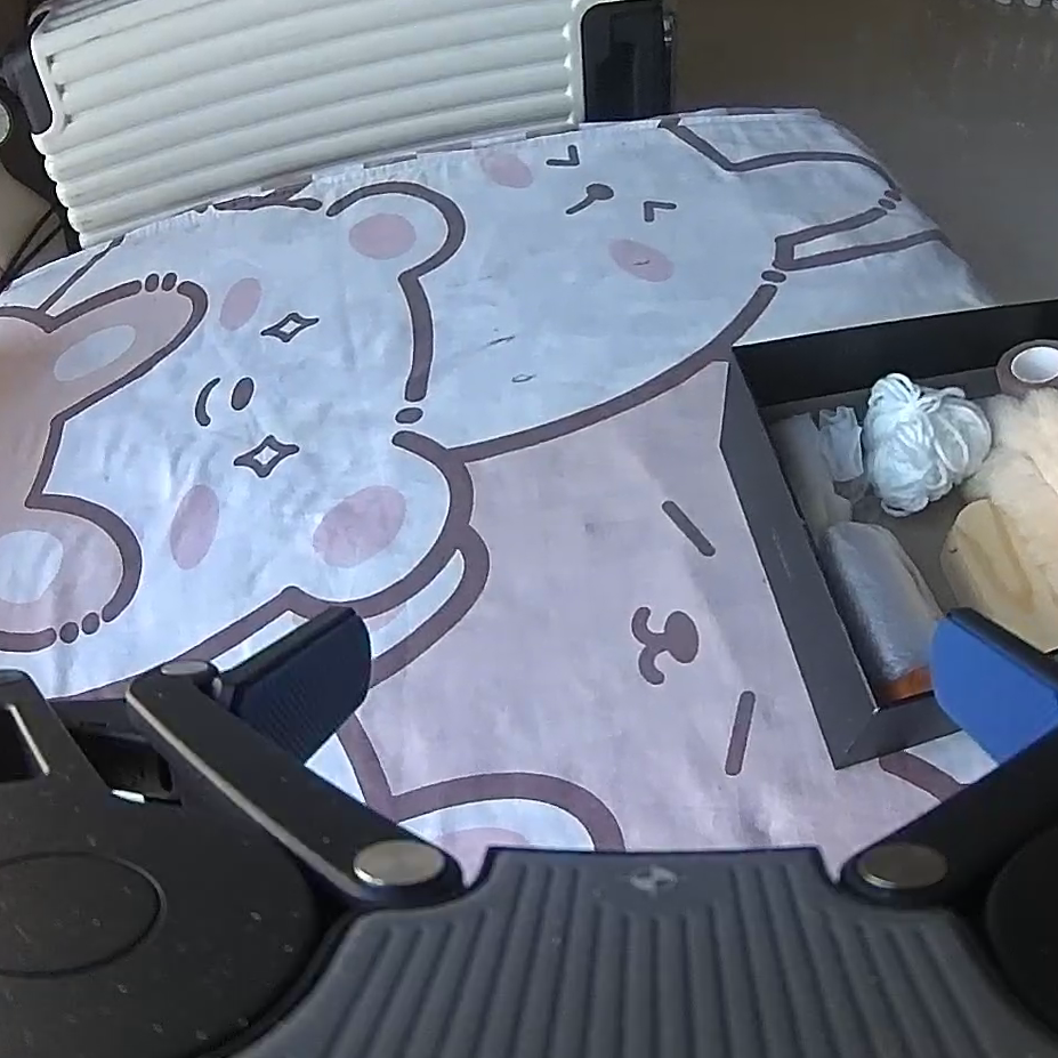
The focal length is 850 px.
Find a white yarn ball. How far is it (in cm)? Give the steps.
Pixel: (922, 437)
Opposite edges: (880, 380), (951, 489)
Span in pixels = sqrt((951 - 880)**2 + (489 - 380)**2) = 130 px
Physical span ~ 6.1 cm
Distance from the camera = focal length * physical span / span in pixels = 850 * 6.1 / 130 = 39.9 cm
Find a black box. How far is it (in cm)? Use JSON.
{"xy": [960, 349], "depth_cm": 41.6}
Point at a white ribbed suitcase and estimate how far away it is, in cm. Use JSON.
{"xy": [414, 9], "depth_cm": 52.1}
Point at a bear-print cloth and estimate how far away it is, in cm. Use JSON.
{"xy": [421, 390], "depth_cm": 45.6}
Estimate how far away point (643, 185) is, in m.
0.58
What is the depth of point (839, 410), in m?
0.40
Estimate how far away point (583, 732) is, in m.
0.33
